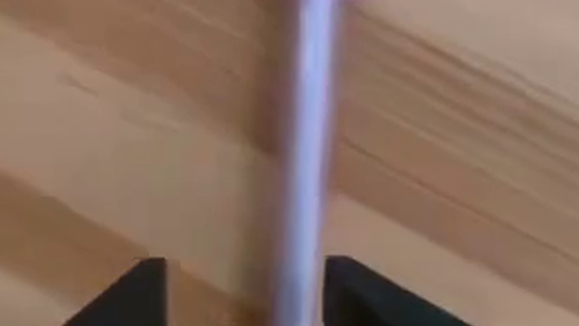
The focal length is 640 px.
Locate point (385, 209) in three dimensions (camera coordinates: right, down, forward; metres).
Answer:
(0.018, 0.009, 0.129)

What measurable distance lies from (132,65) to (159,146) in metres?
0.017

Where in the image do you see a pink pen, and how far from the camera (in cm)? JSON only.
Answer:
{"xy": [309, 95], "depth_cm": 12.4}

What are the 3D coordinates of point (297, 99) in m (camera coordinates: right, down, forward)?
(0.001, -0.012, 0.124)

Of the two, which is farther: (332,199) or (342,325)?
(332,199)

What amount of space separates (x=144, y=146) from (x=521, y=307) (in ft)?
0.269

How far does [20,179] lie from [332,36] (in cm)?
6.7

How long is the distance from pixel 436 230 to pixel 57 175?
0.076 metres

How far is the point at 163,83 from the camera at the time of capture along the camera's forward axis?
12.2cm

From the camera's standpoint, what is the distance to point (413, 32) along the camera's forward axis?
0.127m

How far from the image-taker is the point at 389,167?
5.07 inches

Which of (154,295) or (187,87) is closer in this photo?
(154,295)

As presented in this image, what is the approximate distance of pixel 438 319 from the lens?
0.084 m

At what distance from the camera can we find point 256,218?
126 mm

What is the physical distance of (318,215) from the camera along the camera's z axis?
0.418 ft

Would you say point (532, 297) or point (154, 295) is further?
point (532, 297)

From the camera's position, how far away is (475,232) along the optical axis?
0.132m

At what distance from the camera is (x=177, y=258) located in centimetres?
12.5
